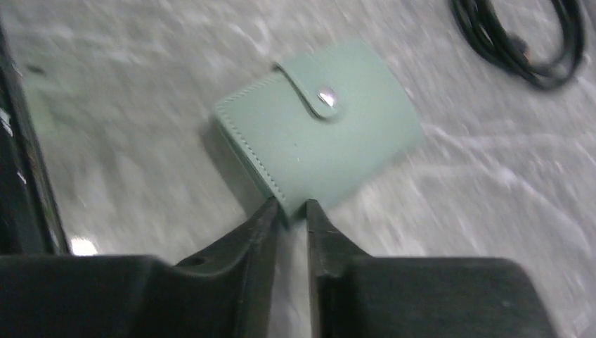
Q1. Estimate how far the spot at <562, 229> lies from the spot at <231, 203> in the physical scene.
A) 212 cm B) 103 cm C) 50 cm D) 25 cm
A1. D)

Q2. Guess how far the spot at <44, 93> is from the lens.
A) 3 cm B) 14 cm C) 5 cm D) 8 cm
A2. B)

Q3. Measure how far the spot at <152, 93> and the spot at <17, 113> are from each other.
A) 3 cm B) 10 cm C) 2 cm D) 6 cm
A3. D)

Q4. Please compare the spot at <562, 229> and the spot at <231, 203> and say which is nearer to the camera.
A) the spot at <562, 229> B) the spot at <231, 203>
A4. B)

Q5. Distance from camera to the spot at <152, 93>: does it exceed 30 cm?
A) Yes B) No
A5. B)

Q6. Please report the distance between the lens and the spot at <340, 72>.
A) 28 cm B) 17 cm
A6. B)

Q7. Looking at this photo, what's the depth of the spot at <377, 324>?
A) 3 cm B) 11 cm C) 20 cm D) 6 cm
A7. A)

Q8. Checking: how far is the spot at <17, 113> from my camera right now?
A) 7 cm B) 25 cm C) 4 cm D) 14 cm
A8. D)

